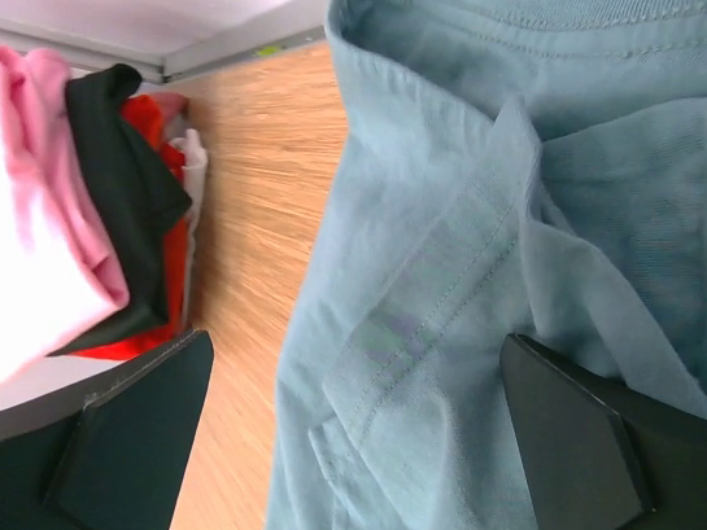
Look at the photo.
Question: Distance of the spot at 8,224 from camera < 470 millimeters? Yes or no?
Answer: Yes

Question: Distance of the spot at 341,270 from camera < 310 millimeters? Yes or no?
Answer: Yes

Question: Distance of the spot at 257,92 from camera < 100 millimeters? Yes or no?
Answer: No

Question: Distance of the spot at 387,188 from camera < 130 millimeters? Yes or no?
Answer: No

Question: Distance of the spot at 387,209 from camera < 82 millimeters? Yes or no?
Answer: No

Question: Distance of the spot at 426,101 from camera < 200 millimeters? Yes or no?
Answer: Yes

